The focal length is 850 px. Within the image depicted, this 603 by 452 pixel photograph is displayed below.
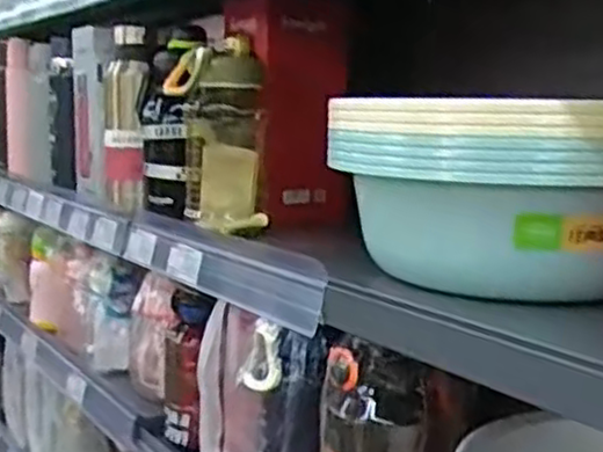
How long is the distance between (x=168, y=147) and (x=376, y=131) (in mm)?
395

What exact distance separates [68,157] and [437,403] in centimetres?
80.0

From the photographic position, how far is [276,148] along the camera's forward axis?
963 mm

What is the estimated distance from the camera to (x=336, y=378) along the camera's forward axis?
26.97 inches

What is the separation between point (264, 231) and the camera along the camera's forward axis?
36.45 inches

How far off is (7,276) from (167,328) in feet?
2.30

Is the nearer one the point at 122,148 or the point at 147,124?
the point at 147,124

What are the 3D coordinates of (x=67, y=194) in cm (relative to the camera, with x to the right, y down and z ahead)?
(-35.7, -4.9, 130.0)

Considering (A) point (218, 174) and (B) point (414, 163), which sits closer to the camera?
(B) point (414, 163)

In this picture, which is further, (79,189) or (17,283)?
(17,283)

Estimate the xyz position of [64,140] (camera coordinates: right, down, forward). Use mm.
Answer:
(-361, -130, 1294)

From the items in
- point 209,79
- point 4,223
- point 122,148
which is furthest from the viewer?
point 4,223

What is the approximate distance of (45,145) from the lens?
1.38 metres

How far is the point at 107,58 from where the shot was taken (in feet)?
3.62

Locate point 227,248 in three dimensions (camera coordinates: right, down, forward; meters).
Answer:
(-0.076, 0.023, 0.880)

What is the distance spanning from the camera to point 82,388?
1.30 meters

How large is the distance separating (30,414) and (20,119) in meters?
0.58

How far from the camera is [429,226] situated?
2.366 feet

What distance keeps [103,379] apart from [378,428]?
2.160ft

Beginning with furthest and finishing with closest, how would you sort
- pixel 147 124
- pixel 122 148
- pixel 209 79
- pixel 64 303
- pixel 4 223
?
pixel 4 223
pixel 64 303
pixel 122 148
pixel 147 124
pixel 209 79

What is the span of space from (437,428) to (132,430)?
20.51 inches

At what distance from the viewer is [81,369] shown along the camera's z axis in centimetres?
127.5

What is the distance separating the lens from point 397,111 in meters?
0.65
